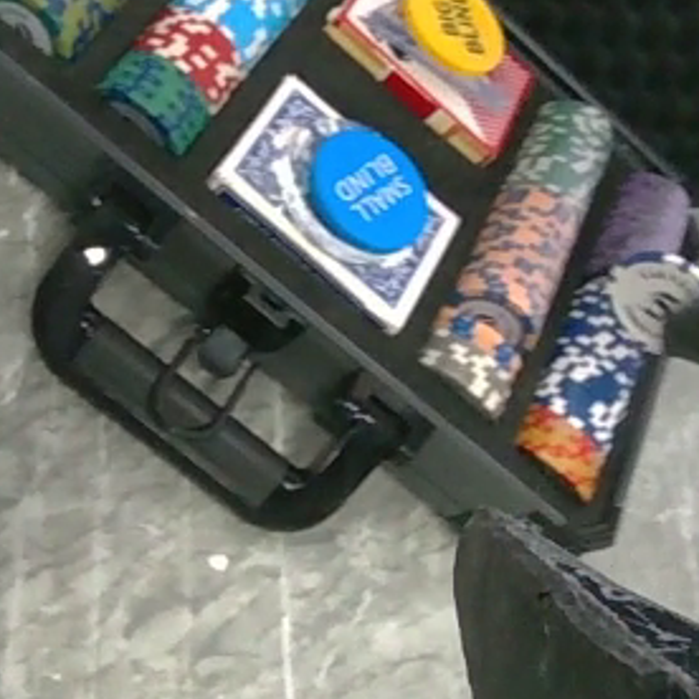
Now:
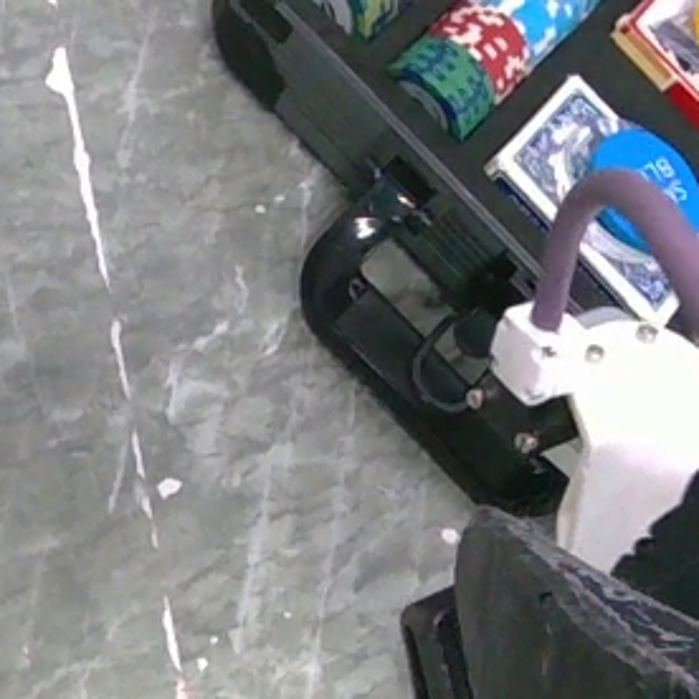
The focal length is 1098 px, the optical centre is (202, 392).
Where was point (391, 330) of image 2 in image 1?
[131, 361]
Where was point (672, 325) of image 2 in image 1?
[411, 320]
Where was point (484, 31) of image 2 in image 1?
[190, 41]
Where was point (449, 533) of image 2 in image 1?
[218, 559]
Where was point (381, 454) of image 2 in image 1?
[138, 489]
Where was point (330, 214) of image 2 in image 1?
[57, 243]
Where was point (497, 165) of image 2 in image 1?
[219, 179]
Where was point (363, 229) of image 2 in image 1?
[92, 257]
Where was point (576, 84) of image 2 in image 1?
[293, 85]
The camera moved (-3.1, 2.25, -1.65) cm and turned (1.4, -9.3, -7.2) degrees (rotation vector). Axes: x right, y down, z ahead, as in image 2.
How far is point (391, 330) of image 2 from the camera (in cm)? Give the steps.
Same point in image 1: (131, 361)
Lens distortion: small
Corrected for the turn = (131, 361) rotated by (-1.4, 9.3, 7.2) degrees = (312, 390)
Shift in x = 312 − 391 = -79 px
Pixels from centre = 312 − 202 = 110 px
Depth = (focal length × move right − pixels from centre × move ahead) ÷ shift = (1098 × (-3.1) − 110 × (-1.65)) ÷ (-79) = (-3403.8 − (-181.5)) ÷ (-79) = -3222.3 ÷ (-79) = 40.8 cm
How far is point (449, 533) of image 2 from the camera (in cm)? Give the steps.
Same point in image 1: (218, 559)
Lens distortion: small
Corrected for the turn = (218, 559) rotated by (-1.4, 9.3, 7.2) degrees = (375, 601)
Shift in x = 375 − 449 = -74 px
Pixels from centre = 375 − 202 = 173 px
Depth = (focal length × move right − pixels from centre × move ahead) ÷ shift = (1098 × (-3.1) − 173 × (-1.65)) ÷ (-74) = (-3403.8 − (-285.45)) ÷ (-74) = -3118.35 ÷ (-74) = 42.1 cm
